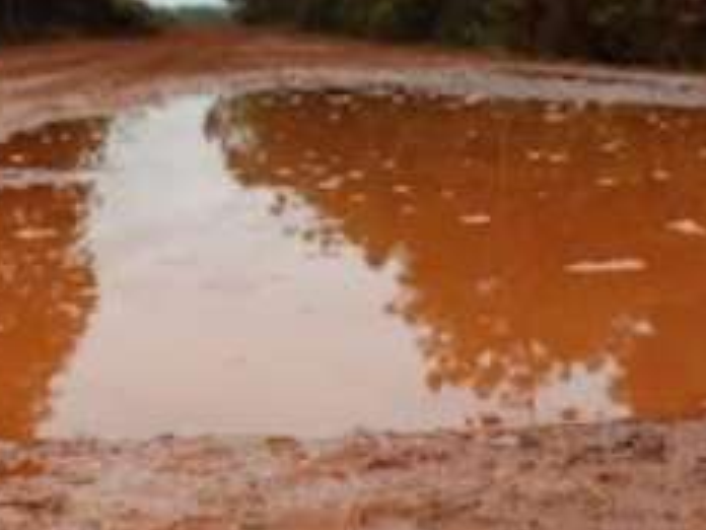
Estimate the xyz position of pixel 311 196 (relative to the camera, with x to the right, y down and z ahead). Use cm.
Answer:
(-28, -45, 923)

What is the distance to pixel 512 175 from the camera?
33.3 ft

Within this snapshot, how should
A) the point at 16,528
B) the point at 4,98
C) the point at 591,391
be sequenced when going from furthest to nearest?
the point at 4,98 > the point at 591,391 > the point at 16,528

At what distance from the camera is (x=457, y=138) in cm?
1275

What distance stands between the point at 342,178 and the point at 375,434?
20.6 feet

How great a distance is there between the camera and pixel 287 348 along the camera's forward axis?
5104 millimetres

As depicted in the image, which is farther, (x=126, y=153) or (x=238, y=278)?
(x=126, y=153)

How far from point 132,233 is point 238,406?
11.6ft

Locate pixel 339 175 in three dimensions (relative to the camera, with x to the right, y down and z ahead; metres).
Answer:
(-0.11, -0.66, 10.36)

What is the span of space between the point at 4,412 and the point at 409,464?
137 cm

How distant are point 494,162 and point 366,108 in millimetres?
5945

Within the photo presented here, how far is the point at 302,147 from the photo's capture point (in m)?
12.5

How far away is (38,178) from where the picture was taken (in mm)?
9954

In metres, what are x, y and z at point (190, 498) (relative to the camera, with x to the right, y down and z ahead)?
(-0.39, 0.55, 3.40)

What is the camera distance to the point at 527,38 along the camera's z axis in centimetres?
2917

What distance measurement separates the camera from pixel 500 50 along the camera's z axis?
31159 millimetres

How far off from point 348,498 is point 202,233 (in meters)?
4.50

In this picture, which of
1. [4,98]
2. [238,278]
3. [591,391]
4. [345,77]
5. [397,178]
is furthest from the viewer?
[345,77]

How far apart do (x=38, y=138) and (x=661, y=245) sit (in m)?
7.31

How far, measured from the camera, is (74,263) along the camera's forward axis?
6.78 meters

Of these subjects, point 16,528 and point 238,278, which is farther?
point 238,278

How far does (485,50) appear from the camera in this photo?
108 feet

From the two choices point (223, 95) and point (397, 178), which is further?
point (223, 95)
